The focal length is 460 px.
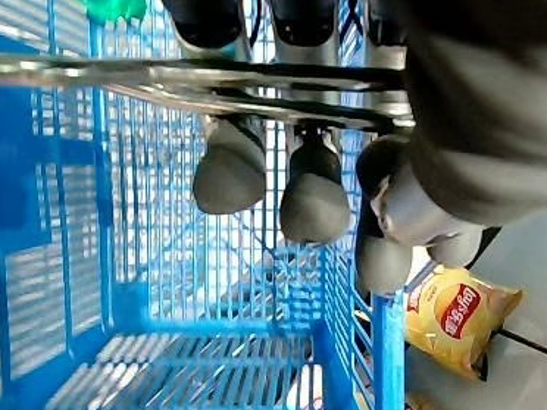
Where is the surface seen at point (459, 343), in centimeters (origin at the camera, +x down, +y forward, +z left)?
(23.1, 72.9, -31.1)

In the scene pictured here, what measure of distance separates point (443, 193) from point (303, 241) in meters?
0.05

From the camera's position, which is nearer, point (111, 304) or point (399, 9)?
point (399, 9)

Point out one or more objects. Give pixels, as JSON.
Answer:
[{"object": "handle wire", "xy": [128, 77]}]

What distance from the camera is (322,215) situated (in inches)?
4.81

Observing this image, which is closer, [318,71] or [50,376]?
[318,71]

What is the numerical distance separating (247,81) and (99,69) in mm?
37

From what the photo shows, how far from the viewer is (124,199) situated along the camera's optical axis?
44.4 centimetres

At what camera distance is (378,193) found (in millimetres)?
113

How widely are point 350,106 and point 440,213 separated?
1.78 inches

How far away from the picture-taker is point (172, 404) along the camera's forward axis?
319 mm

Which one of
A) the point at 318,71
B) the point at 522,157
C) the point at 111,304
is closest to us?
the point at 522,157

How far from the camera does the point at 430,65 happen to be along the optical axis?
6.6 cm

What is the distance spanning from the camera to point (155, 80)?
12.0 centimetres

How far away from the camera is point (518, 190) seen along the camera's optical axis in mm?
72

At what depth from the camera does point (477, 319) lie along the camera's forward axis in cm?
73.1

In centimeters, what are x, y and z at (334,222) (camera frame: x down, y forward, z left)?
(0.5, 12.3, -1.7)

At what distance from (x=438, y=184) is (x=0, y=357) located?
313mm
